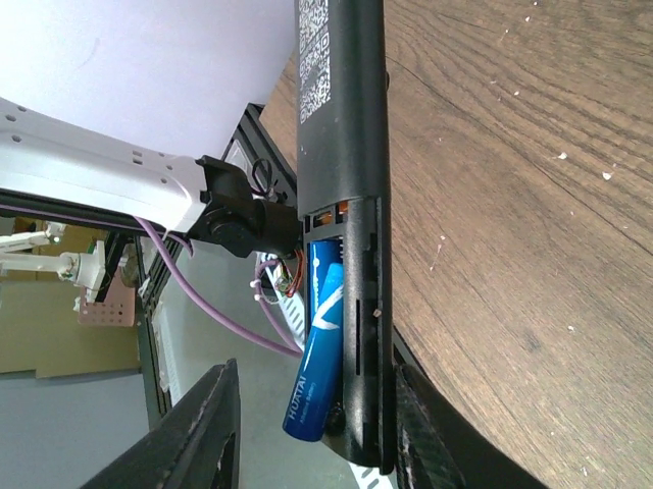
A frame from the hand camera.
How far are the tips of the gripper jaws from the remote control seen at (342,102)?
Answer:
7.0 centimeters.
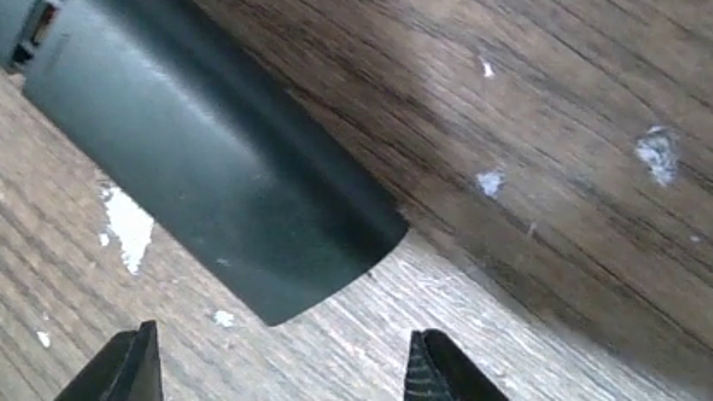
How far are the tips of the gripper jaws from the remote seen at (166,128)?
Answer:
4.2 centimeters.
